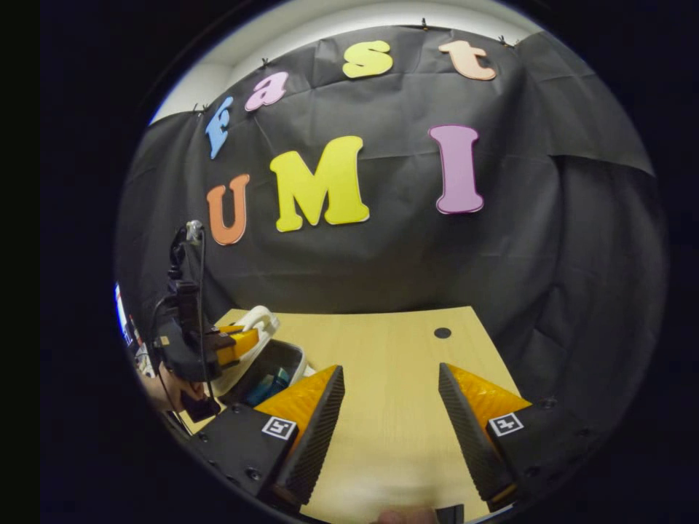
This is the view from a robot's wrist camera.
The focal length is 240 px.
What's the distance from my viewpoint to the spot at pixel column 367, row 143? Round it. 65cm
Find the wooden counter. Give the pixel, then the depth in cm. column 390, row 378, 49cm
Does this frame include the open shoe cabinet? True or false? false
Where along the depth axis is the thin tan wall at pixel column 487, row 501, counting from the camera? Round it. not in frame
Is it more than 50cm from the camera to the spot at pixel column 247, row 172? True or false? true
